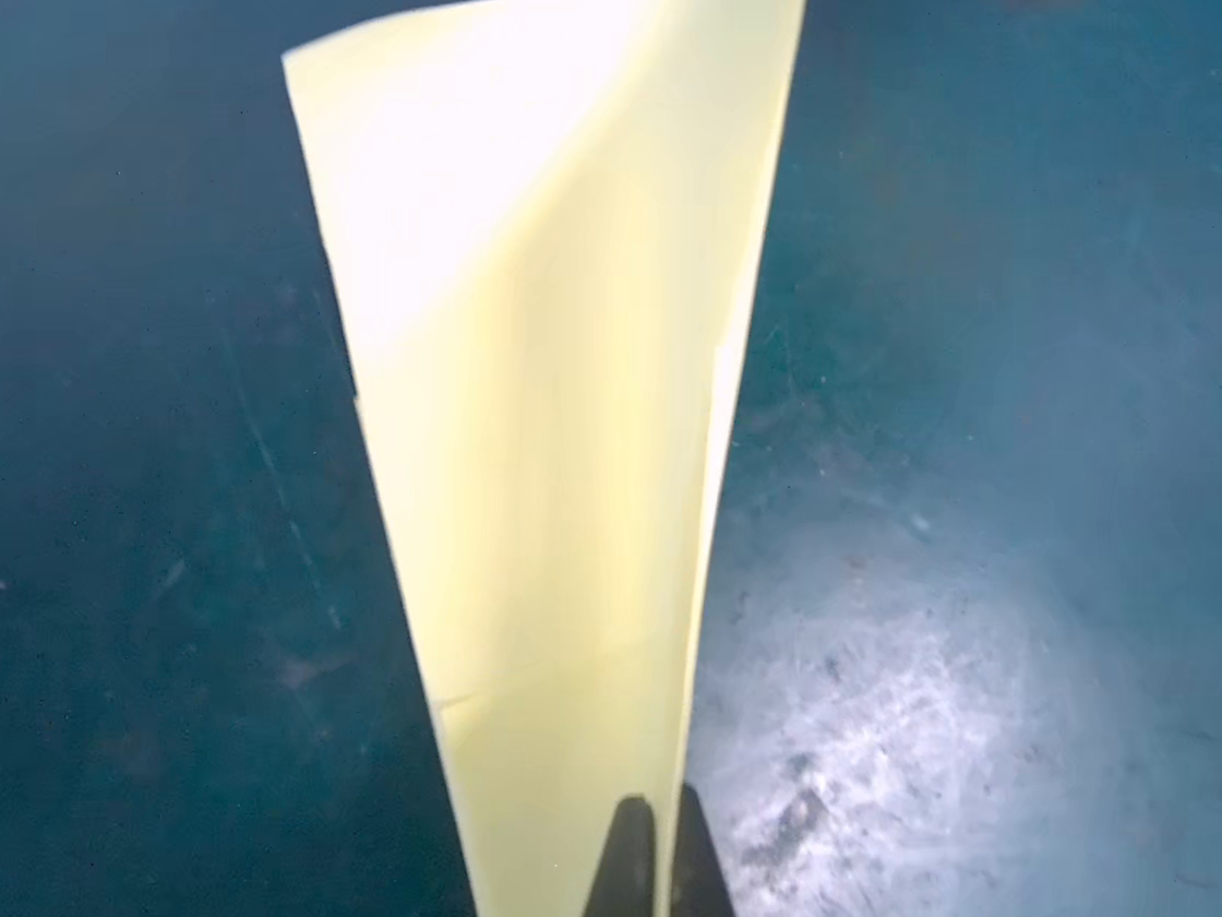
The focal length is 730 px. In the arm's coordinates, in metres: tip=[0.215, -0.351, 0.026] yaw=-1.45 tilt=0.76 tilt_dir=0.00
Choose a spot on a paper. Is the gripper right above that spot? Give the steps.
Paper: pixel (537, 139)
Spot straight below the gripper: (639, 761)
Offset right in the picture ≈ -0.018 m
Offset up in the picture ≈ 0.094 m
Picture right, in the arm's axes = (cos(yaw), sin(yaw)) = (cos(-1.45), sin(-1.45)) = (0.121, -0.993)
Picture up, in the arm's axes = (-sin(yaw), cos(yaw)) = (0.993, 0.121)
Move = offset right * picture right + offset up * picture up = -0.018 * (0.121, -0.993) + 0.094 * (0.993, 0.121) = (0.091, 0.029) m
Target = tip + move = (0.215, -0.351) + (0.091, 0.029) = (0.306, -0.322) m
Length of the move = sqrt(0.091^2 + 0.029^2) = 0.096 m
Lined up (within 0.02 m)? 0.096 >= 0.02, so no
